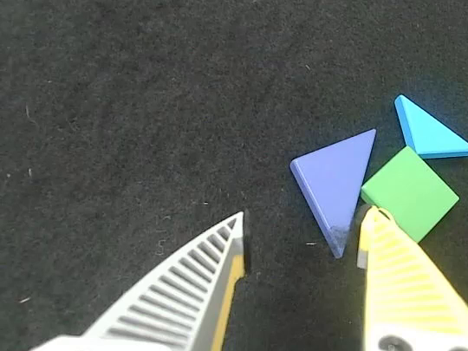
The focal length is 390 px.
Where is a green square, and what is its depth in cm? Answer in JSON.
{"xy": [405, 188], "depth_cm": 18.3}
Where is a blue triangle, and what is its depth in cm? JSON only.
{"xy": [328, 173], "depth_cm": 17.9}
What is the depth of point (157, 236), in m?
0.167
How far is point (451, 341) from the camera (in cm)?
7.4
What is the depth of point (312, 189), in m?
0.176
